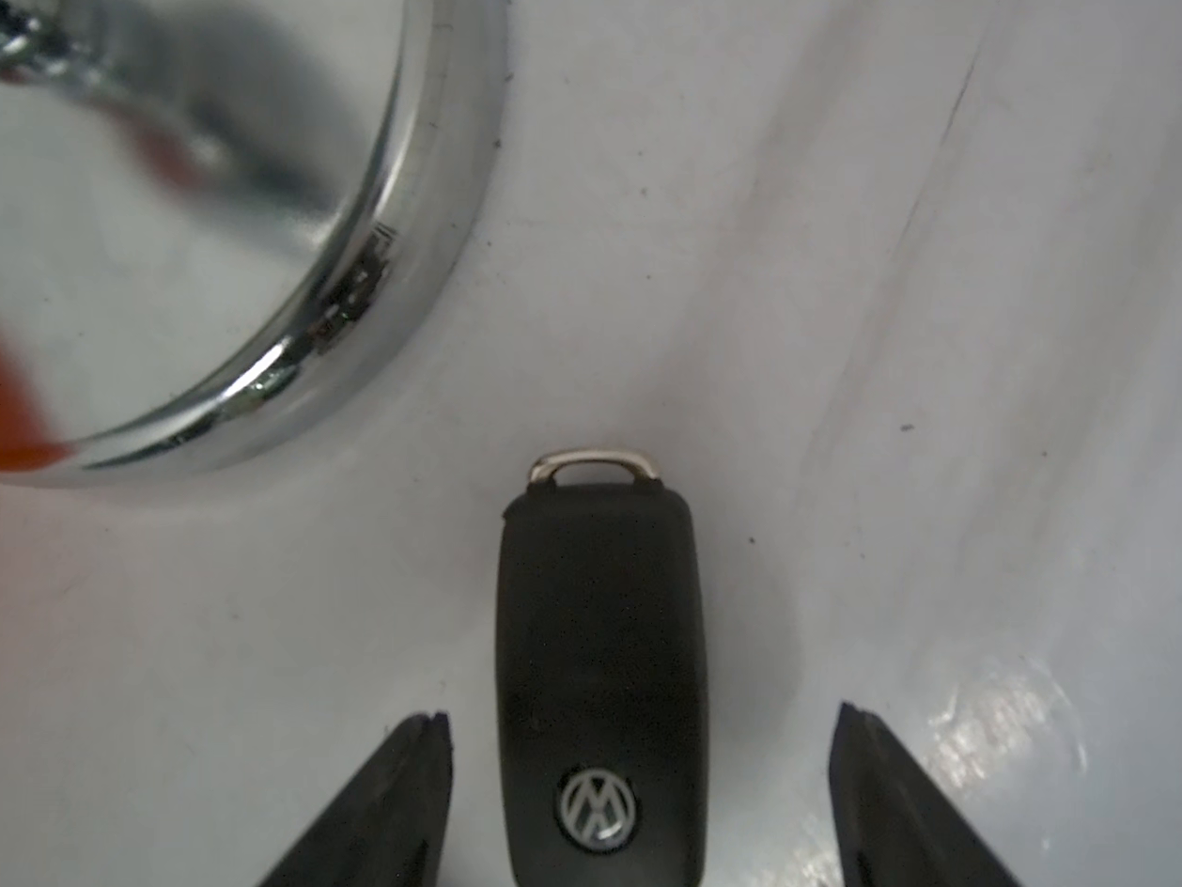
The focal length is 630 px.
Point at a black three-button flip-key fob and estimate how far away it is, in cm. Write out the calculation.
Position in the image: (598, 598)
Edge pixels: (497, 686), (705, 677)
Apparent span = √((705 - 497)² + (686 - 677)²) = 208 px
True span ≈ 3.2 cm
Depth = focal length · true span / apparent span = 630 · 3.2 / 208 = 9.7 cm
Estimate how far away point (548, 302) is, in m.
0.116
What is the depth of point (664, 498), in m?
0.103
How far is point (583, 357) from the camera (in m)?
0.116
